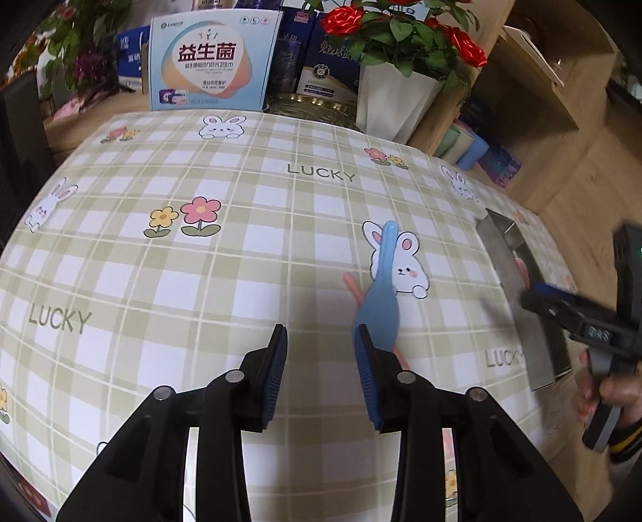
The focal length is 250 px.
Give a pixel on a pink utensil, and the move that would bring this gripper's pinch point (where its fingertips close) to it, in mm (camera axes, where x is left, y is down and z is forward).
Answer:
(351, 287), offset (-29, -16, 86)

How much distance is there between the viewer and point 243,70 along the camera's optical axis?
0.360 meters

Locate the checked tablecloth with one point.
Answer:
(225, 257)

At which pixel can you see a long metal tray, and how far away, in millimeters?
[517, 289], 253 millimeters

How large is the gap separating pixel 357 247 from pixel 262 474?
0.709 ft

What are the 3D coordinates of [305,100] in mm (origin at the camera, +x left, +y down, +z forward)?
(35, -435, 539)

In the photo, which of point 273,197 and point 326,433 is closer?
point 326,433

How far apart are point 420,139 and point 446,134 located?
6.3 centimetres

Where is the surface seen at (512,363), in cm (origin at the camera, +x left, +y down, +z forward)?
(-23.3, 11.7, 21.3)

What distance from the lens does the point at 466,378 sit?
19.0 centimetres

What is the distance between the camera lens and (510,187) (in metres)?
0.600

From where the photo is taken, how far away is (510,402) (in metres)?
0.183

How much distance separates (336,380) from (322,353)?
0.023 m

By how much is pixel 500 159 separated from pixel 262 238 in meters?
0.792

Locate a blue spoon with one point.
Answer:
(379, 297)

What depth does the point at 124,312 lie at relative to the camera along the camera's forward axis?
0.147 m

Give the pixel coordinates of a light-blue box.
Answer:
(212,60)

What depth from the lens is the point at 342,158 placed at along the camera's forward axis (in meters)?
0.343

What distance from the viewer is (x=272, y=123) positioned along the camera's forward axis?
36.4 cm

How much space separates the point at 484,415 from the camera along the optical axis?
0.169ft

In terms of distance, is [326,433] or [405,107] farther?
[405,107]

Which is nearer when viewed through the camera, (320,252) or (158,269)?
(158,269)

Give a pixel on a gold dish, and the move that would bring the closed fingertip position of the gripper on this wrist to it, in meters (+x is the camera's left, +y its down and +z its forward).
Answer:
[313, 108], offset (0.013, -0.421, 0.383)
